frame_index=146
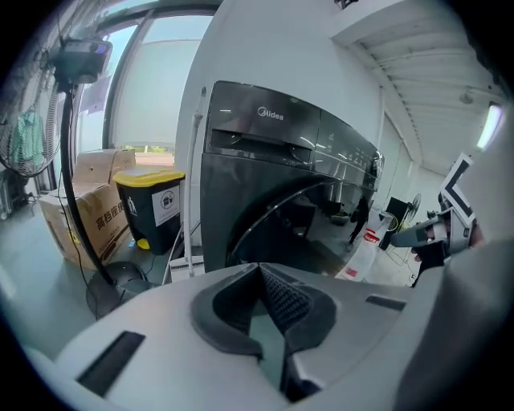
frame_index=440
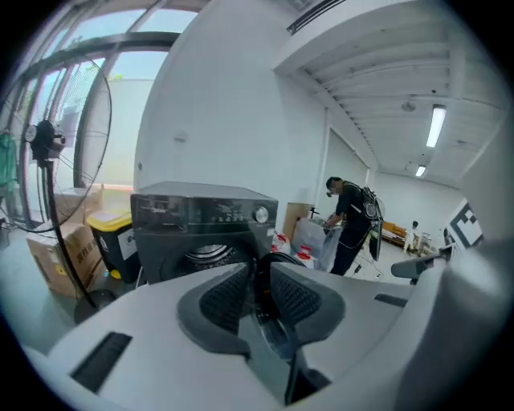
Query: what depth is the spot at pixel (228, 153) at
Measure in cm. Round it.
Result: 109 centimetres
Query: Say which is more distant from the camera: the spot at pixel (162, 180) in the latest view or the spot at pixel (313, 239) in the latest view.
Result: the spot at pixel (313, 239) in the latest view
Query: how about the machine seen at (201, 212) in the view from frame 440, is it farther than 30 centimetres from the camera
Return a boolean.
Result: true
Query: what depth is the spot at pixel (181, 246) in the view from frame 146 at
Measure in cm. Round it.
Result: 73 centimetres
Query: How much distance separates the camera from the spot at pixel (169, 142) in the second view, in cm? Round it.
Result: 82 centimetres
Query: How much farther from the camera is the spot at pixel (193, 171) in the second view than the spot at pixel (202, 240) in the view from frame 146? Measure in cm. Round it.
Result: 73 centimetres
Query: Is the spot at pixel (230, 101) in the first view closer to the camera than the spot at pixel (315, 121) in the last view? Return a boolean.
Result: true
